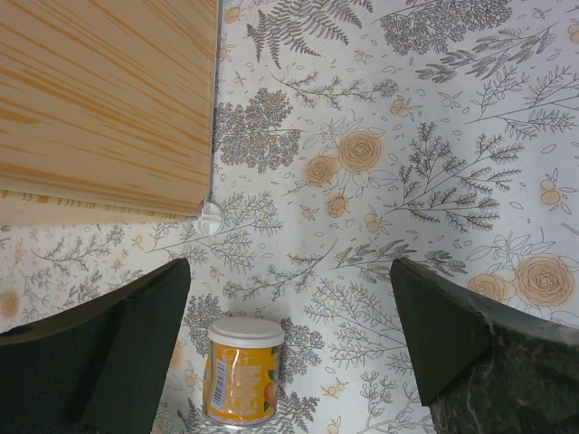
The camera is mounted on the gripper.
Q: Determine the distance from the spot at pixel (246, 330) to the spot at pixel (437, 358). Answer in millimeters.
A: 216 millimeters
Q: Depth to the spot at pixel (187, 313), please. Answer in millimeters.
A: 375 millimeters
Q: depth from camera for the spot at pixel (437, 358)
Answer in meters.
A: 0.102 meters
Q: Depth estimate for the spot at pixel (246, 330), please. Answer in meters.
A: 0.296 meters
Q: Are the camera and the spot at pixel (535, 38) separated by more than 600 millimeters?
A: No
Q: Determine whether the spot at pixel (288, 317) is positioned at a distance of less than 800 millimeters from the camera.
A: Yes
